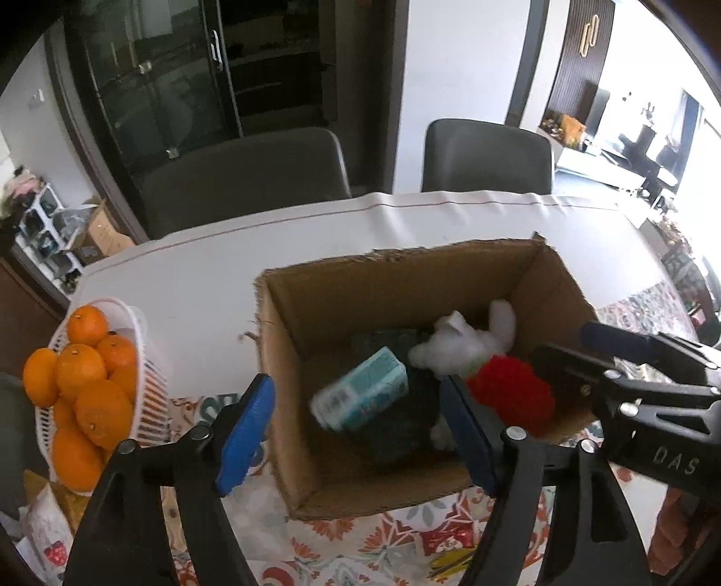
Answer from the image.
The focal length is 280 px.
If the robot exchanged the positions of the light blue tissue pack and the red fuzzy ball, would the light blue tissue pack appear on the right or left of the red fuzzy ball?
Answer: right
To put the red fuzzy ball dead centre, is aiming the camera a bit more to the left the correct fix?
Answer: no
